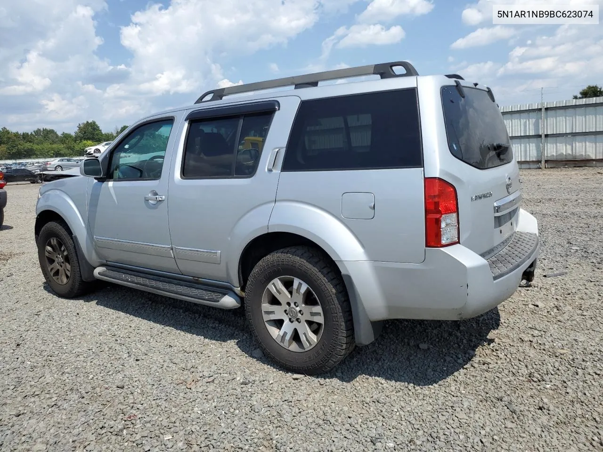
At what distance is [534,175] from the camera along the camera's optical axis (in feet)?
50.7

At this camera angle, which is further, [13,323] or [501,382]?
[13,323]

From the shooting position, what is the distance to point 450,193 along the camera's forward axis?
8.98 ft

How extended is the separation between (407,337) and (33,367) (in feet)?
9.73

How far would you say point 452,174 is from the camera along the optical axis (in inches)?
108

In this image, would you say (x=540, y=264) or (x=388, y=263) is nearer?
(x=388, y=263)

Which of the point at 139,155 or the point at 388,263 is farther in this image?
the point at 139,155

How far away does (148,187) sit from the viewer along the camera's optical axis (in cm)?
416

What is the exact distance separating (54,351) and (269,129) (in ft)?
8.42

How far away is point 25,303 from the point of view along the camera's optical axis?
509 centimetres

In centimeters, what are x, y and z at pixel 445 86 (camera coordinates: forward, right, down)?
(298, 93, -90)

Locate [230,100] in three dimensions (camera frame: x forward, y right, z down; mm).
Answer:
(3834, -591, -1051)

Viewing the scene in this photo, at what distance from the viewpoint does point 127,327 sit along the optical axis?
4.29 m

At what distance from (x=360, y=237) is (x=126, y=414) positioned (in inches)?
72.8

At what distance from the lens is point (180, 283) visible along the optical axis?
4.09m

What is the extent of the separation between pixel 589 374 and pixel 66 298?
16.5ft

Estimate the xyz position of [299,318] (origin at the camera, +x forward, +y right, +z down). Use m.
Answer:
(3.24, -0.01, 0.65)

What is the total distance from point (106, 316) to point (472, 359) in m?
3.44

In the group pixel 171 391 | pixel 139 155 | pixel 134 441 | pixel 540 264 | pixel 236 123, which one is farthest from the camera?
pixel 540 264

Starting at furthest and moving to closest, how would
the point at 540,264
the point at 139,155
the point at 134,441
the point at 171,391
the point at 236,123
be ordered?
the point at 540,264 → the point at 139,155 → the point at 236,123 → the point at 171,391 → the point at 134,441

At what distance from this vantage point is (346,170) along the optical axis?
3020 mm

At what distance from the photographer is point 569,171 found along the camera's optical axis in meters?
15.9

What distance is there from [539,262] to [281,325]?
3.55 meters
